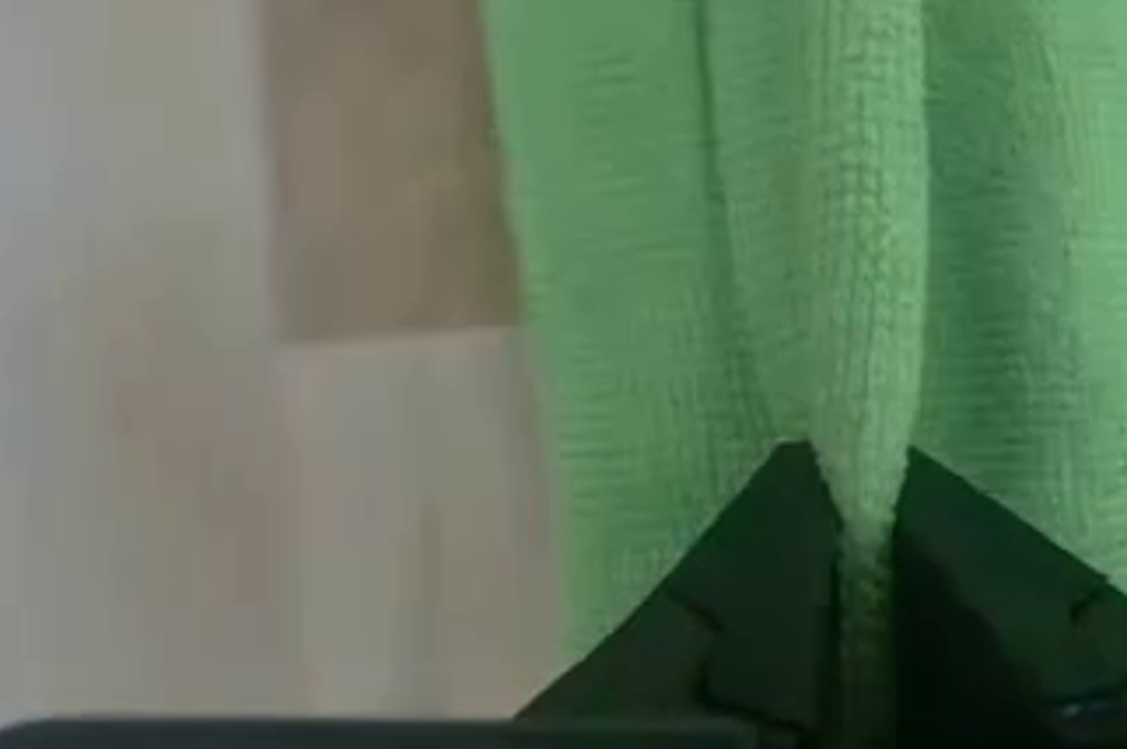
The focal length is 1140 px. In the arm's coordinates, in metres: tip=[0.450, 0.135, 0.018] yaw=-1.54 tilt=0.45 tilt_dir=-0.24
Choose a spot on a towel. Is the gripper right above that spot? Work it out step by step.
Towel: pixel (838, 411)
Going straight down, the gripper lands at: (839, 482)
Gap right in the image: about -0.004 m
Gap up in the image: about 0.007 m
Image right, in the arm's axes = (cos(yaw), sin(yaw)) = (cos(-1.54), sin(-1.54)) = (0.031, -1.000)
Image up, in the arm's axes = (-sin(yaw), cos(yaw)) = (1.000, 0.031)
Move = gap right * image right + gap up * image up = -0.004 * (0.031, -1.000) + 0.007 * (1.000, 0.031) = (0.007, 0.004) m
Goal = tip + move = (0.450, 0.135) + (0.007, 0.004) = (0.457, 0.139) m
Distance to move = sqrt(0.007^2 + 0.004^2) = 0.008 m
Lined up (within 0.02 m)? 0.008 < 0.02, so yes
